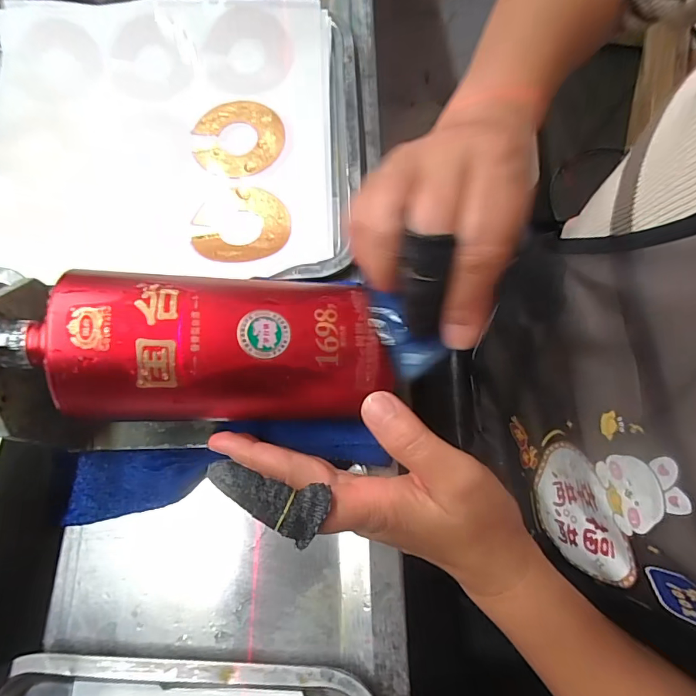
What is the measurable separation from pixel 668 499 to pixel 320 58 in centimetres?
44.4

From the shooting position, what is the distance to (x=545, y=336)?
279 millimetres

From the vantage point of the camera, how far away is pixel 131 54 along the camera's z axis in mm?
431

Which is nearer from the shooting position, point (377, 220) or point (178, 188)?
point (377, 220)

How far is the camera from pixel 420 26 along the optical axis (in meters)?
1.158

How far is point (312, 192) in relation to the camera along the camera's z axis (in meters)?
0.384

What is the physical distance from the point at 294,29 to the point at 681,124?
0.355 meters

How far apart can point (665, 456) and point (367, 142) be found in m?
0.326

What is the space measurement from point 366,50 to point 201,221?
0.234m

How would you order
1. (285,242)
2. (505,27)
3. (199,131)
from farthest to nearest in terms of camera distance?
(199,131) > (285,242) > (505,27)

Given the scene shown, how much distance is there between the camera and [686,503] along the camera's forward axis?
0.646 feet

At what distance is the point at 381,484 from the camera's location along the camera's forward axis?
208mm

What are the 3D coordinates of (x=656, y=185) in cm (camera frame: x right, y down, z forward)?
(14.5, -7.6, 22.3)

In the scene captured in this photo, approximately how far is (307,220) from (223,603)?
30.3cm

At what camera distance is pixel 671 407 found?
0.672ft

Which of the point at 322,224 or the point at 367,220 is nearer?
the point at 367,220

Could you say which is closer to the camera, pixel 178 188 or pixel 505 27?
pixel 505 27

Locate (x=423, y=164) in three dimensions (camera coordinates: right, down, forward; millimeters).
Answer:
(31, -77, 192)

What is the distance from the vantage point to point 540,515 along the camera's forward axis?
0.306 metres

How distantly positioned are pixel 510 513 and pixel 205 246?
0.293 meters

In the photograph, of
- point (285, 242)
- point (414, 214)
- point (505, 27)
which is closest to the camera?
point (414, 214)

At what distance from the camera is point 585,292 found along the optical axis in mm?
244

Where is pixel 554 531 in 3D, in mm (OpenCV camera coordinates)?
(139, 126, 294)
